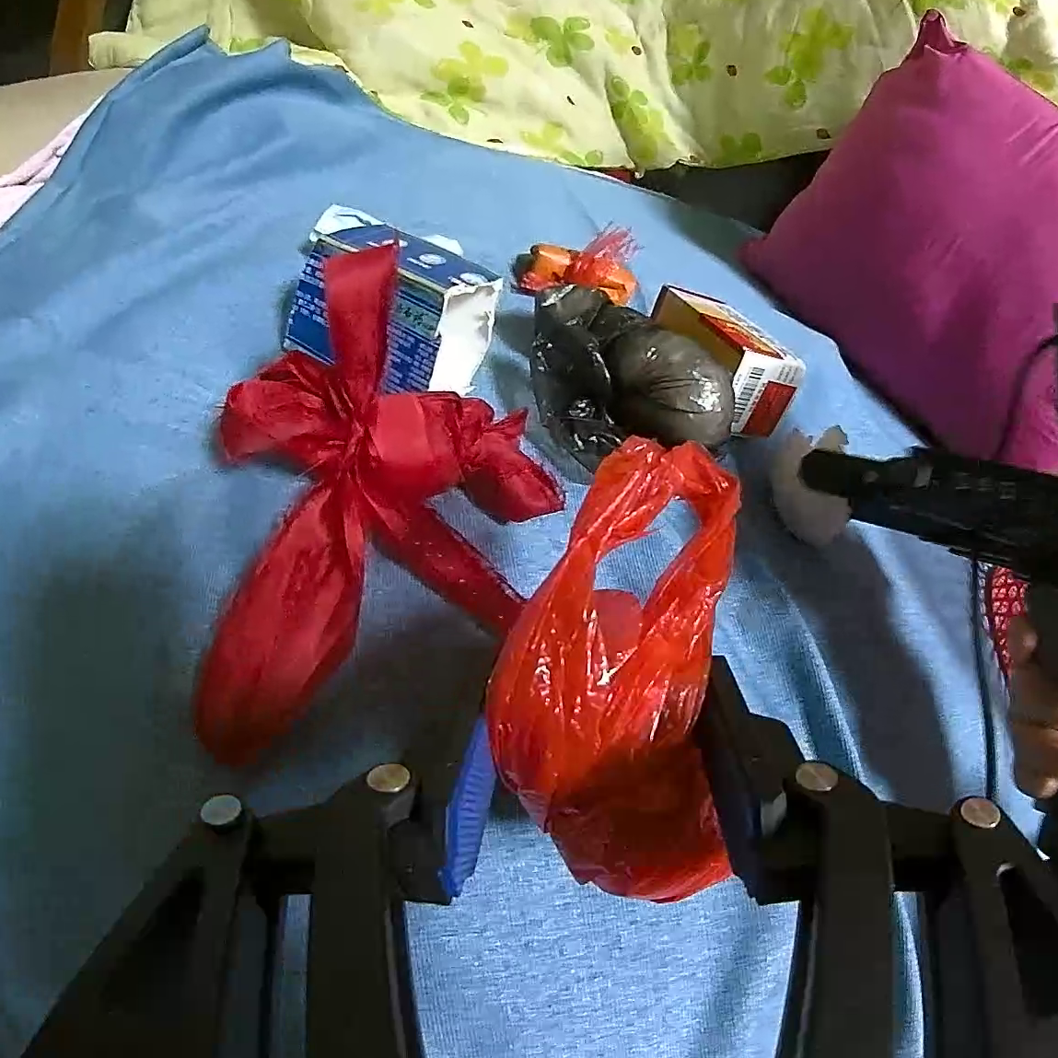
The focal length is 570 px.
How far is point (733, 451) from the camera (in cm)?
28.6
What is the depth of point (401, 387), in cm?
21.5
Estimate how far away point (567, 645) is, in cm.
10.1
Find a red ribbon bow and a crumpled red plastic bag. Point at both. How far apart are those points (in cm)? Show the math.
Red ribbon bow: at (356, 447), depth ≈ 17.9 cm
Crumpled red plastic bag: at (614, 678), depth ≈ 9.9 cm
Gap across the image ≈ 10.0 cm
Depth gap = 17.9 - 9.9 = 8.0 cm
Straight-line distance = √(gap across the image² + depth gap²) = √(10.0² + 8.0²) = 12.8 cm
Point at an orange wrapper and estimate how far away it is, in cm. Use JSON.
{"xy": [586, 268], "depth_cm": 31.0}
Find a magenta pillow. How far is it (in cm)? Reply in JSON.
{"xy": [992, 234], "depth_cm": 32.0}
